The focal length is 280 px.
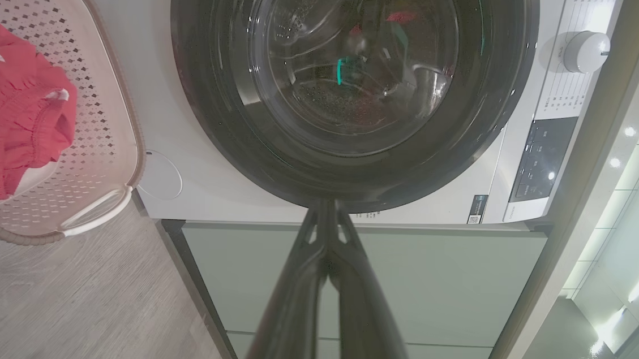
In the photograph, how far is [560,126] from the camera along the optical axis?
0.433m

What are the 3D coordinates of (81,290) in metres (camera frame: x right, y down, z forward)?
(-0.440, 0.205, 0.511)

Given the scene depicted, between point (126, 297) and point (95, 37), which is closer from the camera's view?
point (95, 37)

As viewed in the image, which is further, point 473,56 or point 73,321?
point 73,321

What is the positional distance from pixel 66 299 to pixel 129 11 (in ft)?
1.625

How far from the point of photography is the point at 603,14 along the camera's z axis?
35.5 centimetres

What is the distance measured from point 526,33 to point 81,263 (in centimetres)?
80.3

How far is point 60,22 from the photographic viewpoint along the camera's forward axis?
0.389m

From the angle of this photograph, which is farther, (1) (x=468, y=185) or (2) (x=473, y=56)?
(1) (x=468, y=185)

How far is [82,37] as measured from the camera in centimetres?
40.0

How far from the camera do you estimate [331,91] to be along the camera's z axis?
19.39 inches

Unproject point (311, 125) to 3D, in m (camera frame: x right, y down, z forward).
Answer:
(-0.014, -0.099, 0.514)

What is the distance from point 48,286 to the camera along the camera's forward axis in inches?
17.95

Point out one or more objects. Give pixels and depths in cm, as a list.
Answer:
- white dial (584, 52): 36.4 cm
- door (483, 120): 39.9 cm

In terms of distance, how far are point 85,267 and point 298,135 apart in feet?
1.545

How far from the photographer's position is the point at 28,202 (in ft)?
1.278

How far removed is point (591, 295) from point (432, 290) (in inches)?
50.09

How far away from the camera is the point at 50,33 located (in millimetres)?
398
